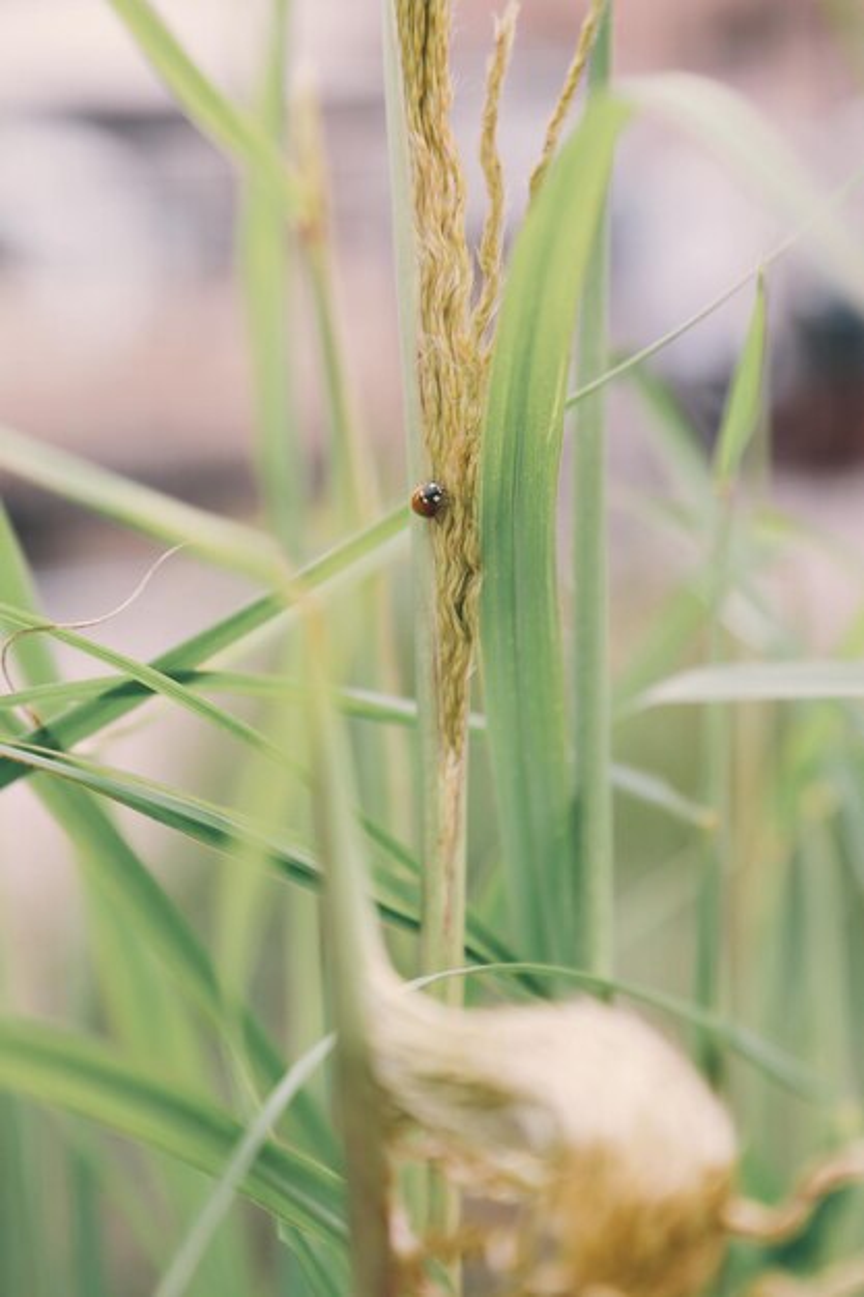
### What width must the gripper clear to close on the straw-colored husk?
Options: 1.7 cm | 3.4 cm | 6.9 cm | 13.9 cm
3.4 cm

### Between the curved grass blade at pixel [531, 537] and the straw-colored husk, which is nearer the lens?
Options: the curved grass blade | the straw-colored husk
the straw-colored husk

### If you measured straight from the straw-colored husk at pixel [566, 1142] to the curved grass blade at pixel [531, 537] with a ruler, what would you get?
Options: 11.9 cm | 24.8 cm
11.9 cm

